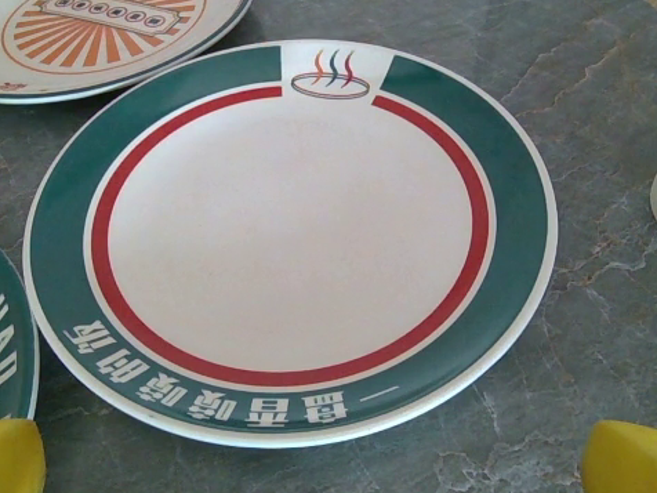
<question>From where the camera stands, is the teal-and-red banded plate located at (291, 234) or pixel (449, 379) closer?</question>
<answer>Going with pixel (449, 379).</answer>
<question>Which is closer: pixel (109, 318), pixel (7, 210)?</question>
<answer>Pixel (109, 318), I think.</answer>
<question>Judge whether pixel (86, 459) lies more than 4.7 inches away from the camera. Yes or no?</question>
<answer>Yes.</answer>
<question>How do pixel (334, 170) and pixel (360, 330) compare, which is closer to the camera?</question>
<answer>Pretty sure it's pixel (360, 330).</answer>
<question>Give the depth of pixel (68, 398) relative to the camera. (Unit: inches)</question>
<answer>Approximately 6.4 inches.</answer>
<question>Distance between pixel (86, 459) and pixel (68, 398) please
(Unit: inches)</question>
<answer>Close to 0.8 inches.</answer>
